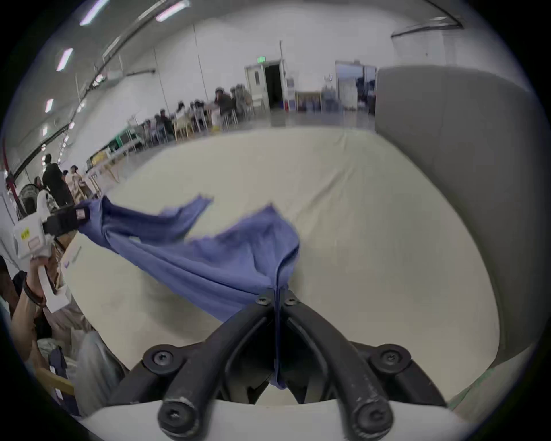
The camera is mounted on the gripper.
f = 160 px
* **measured depth of the point at (391, 245):** 30.6 centimeters.
* **measured depth of the point at (333, 303):** 24.5 centimeters.
* **farther one between the point at (399, 309) and the point at (265, 115):** The point at (265, 115).
* **depth at the point at (185, 319):** 24.0 centimeters.
* **measured distance the point at (139, 236) to the point at (265, 115):** 604.7 centimeters.
* **3D dist the point at (391, 245) to the point at (399, 309):** 14.9 centimeters.
* **the point at (139, 236) camera range:** 38.4 centimeters.
